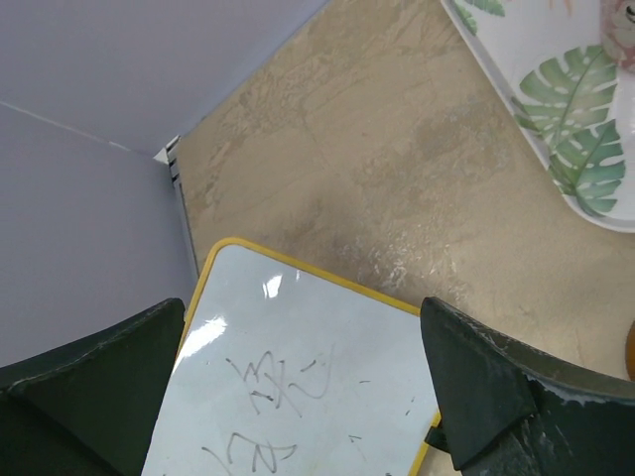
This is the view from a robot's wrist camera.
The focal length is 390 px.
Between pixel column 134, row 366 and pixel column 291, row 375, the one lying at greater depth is pixel column 291, row 375.
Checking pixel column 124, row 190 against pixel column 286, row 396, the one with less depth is pixel column 286, row 396.
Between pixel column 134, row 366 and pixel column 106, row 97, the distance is 52cm.
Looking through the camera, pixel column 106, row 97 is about 51cm away.
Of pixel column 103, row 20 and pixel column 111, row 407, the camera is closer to pixel column 111, row 407.
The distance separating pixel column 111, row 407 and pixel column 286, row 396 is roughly 22cm.
